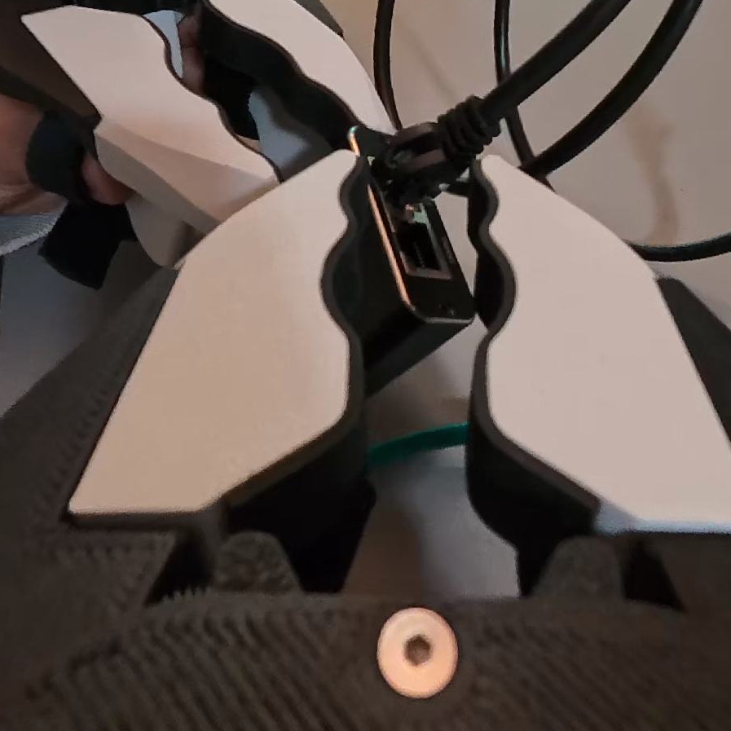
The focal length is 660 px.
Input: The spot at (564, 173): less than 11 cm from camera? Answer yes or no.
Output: No.
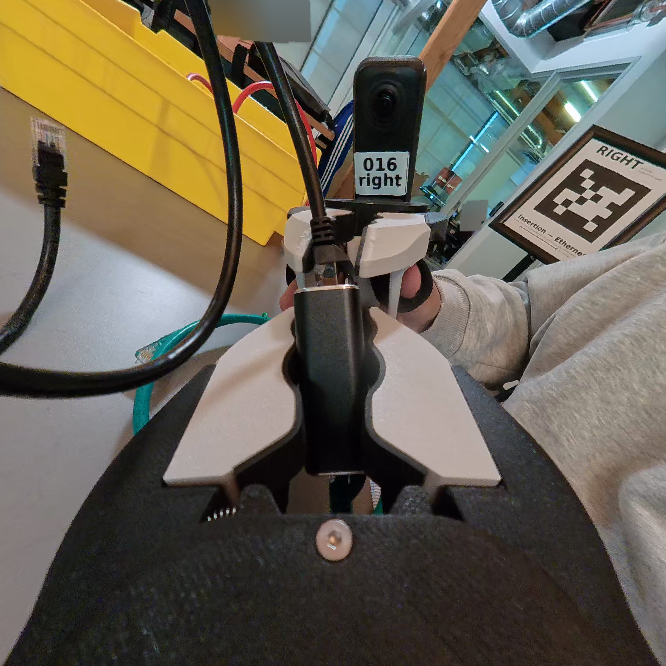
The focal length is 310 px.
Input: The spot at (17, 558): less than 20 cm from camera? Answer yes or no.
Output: Yes.
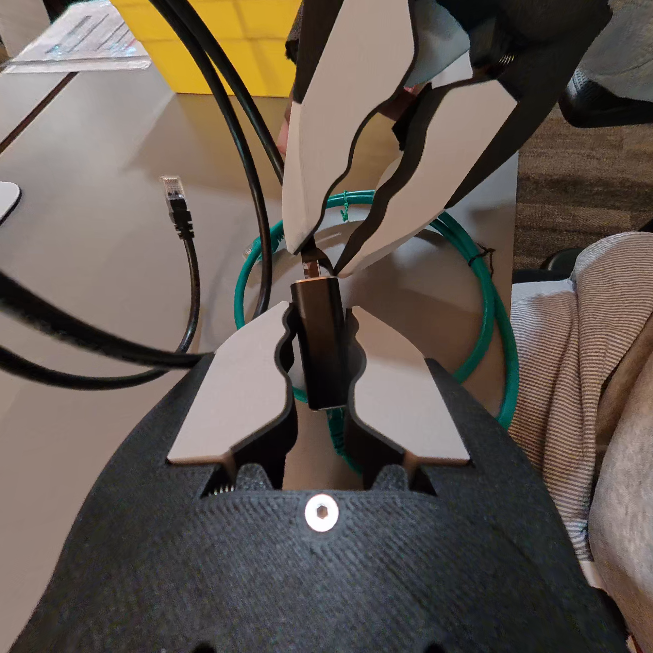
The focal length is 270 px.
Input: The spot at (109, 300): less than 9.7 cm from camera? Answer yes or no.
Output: No.
